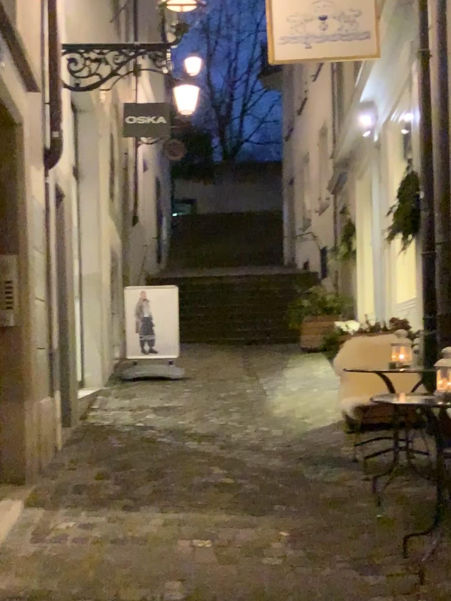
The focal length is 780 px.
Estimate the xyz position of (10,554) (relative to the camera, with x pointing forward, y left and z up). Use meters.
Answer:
(3.28, 0.93, -1.10)

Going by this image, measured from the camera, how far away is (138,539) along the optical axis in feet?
11.6

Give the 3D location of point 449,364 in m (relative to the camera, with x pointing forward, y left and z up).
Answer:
(3.36, -0.95, -0.27)

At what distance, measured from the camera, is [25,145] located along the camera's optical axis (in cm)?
451

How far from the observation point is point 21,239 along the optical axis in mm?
4480

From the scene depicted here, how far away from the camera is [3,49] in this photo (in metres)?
3.89

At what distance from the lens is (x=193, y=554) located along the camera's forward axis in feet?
11.1

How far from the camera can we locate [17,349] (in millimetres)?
4453

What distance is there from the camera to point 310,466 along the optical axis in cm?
494

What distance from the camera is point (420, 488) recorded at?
434 cm

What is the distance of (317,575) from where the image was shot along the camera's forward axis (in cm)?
319

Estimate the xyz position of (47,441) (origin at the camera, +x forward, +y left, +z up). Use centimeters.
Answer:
(484, 113, -89)
